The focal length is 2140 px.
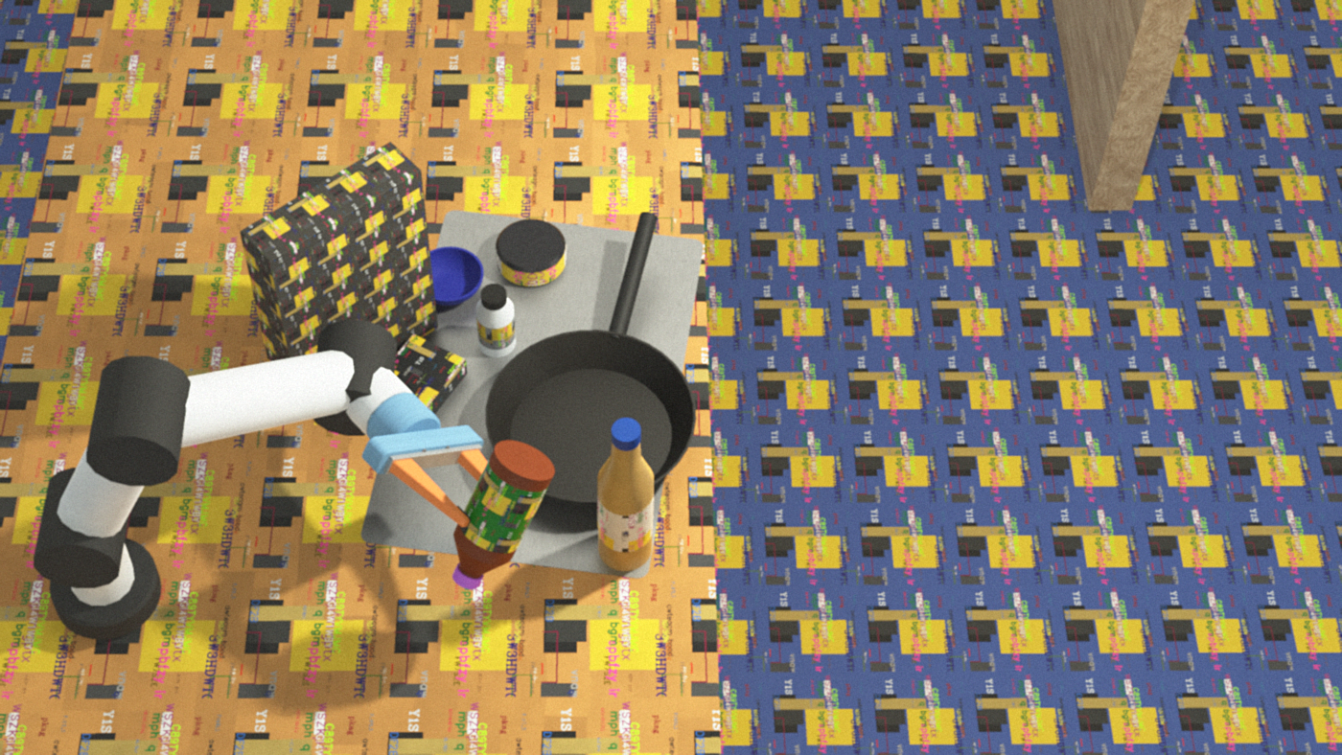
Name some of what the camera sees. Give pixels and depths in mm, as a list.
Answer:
- can (530,252): 2578 mm
- bottle (625,501): 2246 mm

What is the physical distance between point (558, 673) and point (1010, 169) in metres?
1.983

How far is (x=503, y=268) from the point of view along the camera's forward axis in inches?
101.63

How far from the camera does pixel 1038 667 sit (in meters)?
3.359

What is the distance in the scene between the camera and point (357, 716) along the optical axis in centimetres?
224.7

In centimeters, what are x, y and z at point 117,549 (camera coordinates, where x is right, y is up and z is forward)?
(-56.7, -17.6, 218.9)

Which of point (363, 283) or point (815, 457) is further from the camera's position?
point (815, 457)

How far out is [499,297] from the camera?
2.461m

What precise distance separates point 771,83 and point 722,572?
1.094 metres

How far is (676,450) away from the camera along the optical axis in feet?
7.963

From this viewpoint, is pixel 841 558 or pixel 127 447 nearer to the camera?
pixel 127 447

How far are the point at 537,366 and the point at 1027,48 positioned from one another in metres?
1.978

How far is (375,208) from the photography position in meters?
2.311

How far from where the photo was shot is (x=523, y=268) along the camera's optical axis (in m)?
2.564

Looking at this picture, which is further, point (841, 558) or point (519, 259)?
point (841, 558)

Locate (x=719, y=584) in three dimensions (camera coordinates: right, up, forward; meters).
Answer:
(0.078, -0.334, 3.434)

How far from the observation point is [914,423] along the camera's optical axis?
3630mm

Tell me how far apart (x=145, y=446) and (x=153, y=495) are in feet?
1.340
